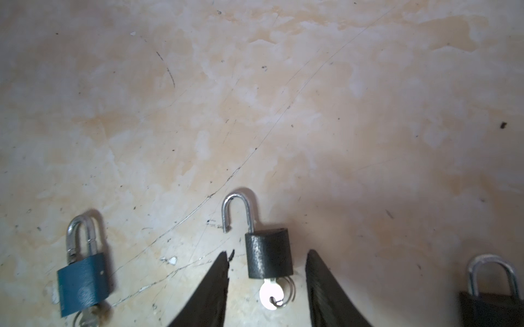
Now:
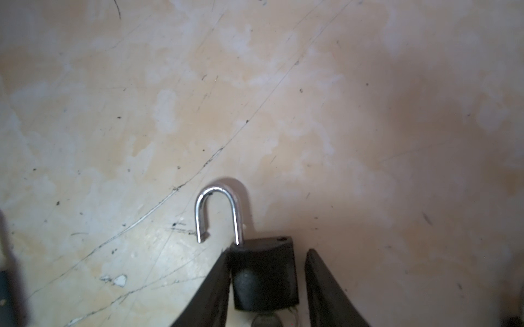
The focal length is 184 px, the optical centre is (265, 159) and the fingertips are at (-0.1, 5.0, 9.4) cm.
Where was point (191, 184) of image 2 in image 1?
[219, 193]
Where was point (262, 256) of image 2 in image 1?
[266, 239]
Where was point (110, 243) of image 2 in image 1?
[166, 235]
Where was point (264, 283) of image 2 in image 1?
[268, 259]
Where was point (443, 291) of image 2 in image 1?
[406, 270]
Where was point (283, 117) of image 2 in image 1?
[280, 144]
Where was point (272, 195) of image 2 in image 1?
[274, 199]
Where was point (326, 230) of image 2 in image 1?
[313, 223]
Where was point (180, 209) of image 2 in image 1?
[212, 210]
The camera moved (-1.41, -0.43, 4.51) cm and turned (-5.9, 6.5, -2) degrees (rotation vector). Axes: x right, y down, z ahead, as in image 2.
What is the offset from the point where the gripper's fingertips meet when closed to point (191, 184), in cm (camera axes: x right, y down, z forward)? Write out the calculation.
Match in image 1: (219, 193)
Lens distortion: small, but non-square pixels can throw off triangulation
Depth ≈ 10.4 cm
Right of the camera = (x - centre x) · depth / focal length = (191 - 265) · 10.4 / 184 = -4.2 cm
Down from the camera = (y - centre y) · depth / focal length = (184 - 159) · 10.4 / 184 = 1.4 cm
From the fingertips = (right, down, depth) - fingertips = (-4.2, 1.4, 10.4) - (-0.1, 5.0, 9.4) = (-4.1, -3.6, 1.0) cm
Between the fingers? no
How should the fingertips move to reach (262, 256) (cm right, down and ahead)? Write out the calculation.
Match in image 1: (266, 239)
Lens distortion: small
With the camera's turn undone = (266, 239) rotated by (5.9, -6.5, 2) degrees = (243, 217)
Shift in y = 217 - 256 = -39 px
Pixels from centre = 217 - 159 = 58 px
Depth = (focal length · move down - pixels from centre · move ahead) / shift = (184 · (-0.43) - 58 · 4.51) / (-39) = (-79.12 - 261.58) / (-39) = -340.7 / (-39) = 8.7 cm
Right of the camera ≈ -0.1 cm
Down from the camera ≈ 4.3 cm
From the fingertips = (right, down, depth) - fingertips = (-0.1, 4.3, 8.7) - (-0.1, 5.0, 9.4) = (0.0, -0.7, -0.7) cm
Between the fingers? yes
